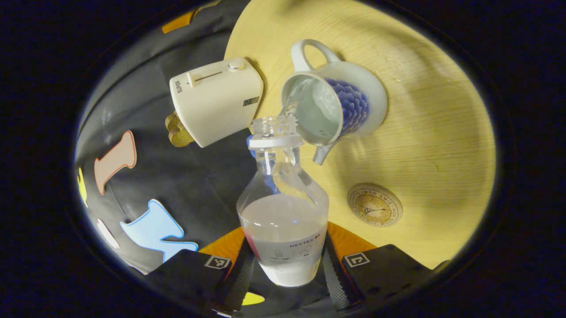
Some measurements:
[request] In the actual world, the spot at pixel column 186, row 100 is how far from the spot at pixel column 354, row 251?
[reply] 0.332 m
[request] depth check: the spot at pixel column 261, row 207 vs the spot at pixel column 186, row 100, which is farther
[reply] the spot at pixel column 186, row 100
[request] closer to camera: the spot at pixel column 354, row 251 or the spot at pixel column 356, row 154?
[reply] the spot at pixel column 354, row 251
